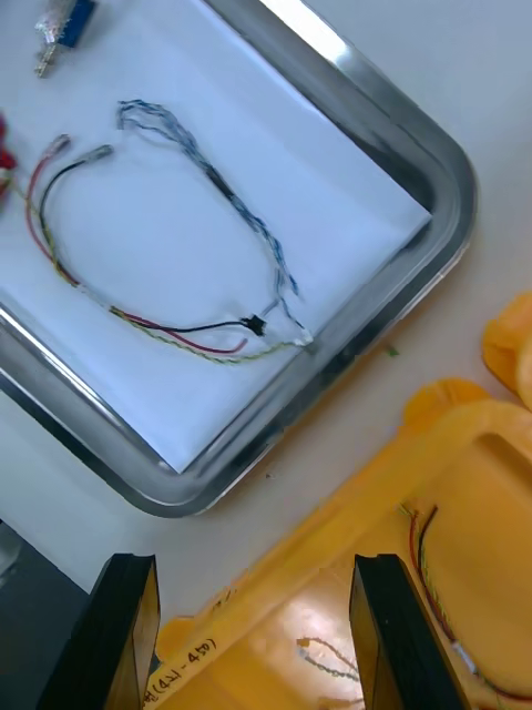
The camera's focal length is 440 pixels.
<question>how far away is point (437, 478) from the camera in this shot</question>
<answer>It's roughly 0.260 m from the lens.</answer>
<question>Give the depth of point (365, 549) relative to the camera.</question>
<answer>Maybe 0.277 m.</answer>
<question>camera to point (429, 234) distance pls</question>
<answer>0.221 m.</answer>
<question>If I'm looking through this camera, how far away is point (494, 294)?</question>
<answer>It's about 0.235 m away.</answer>
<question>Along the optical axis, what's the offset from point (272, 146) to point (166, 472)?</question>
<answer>0.041 m farther.</answer>
